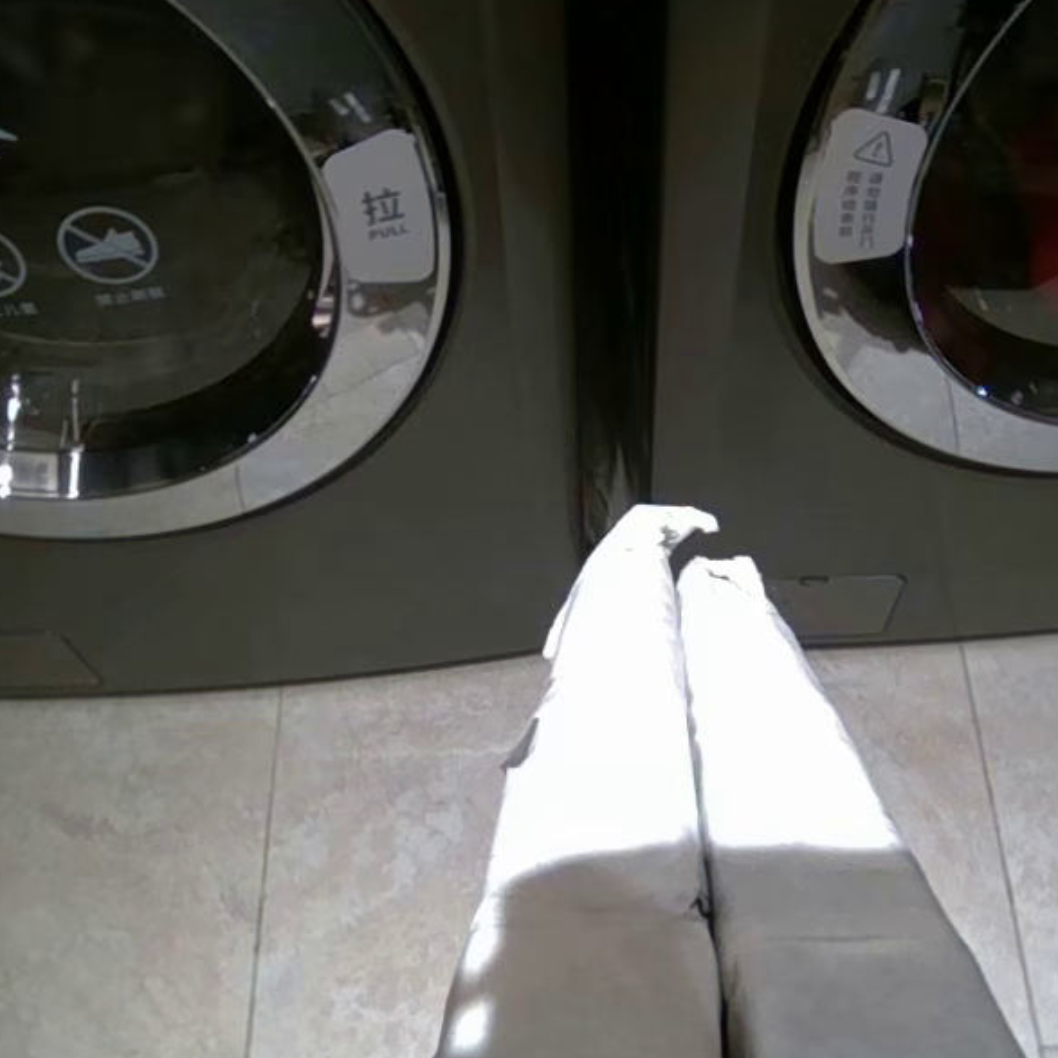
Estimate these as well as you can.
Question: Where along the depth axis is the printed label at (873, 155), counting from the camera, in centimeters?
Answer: 64.2 centimeters

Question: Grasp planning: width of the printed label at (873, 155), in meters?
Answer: 0.055 meters

